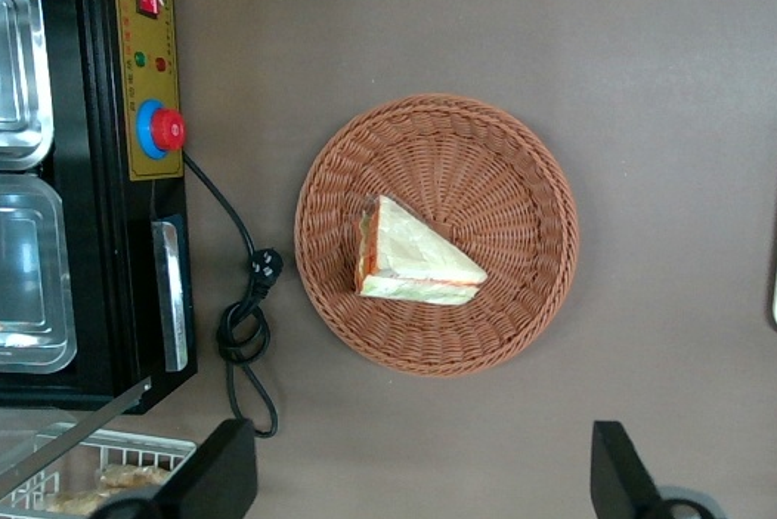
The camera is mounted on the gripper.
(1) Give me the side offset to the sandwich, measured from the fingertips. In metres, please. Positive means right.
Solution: -0.047
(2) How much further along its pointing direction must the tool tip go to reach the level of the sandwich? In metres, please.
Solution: 0.378
